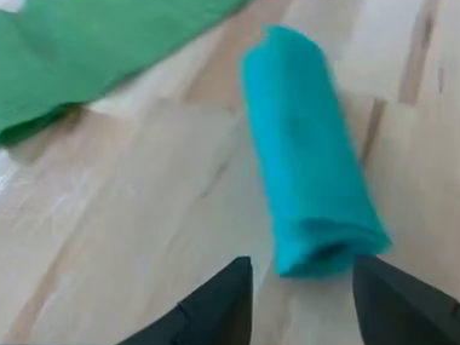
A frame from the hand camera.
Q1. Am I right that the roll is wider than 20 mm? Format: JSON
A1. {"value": true}

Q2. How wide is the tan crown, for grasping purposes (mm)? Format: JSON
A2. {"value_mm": null}

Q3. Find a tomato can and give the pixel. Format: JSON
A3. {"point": null}

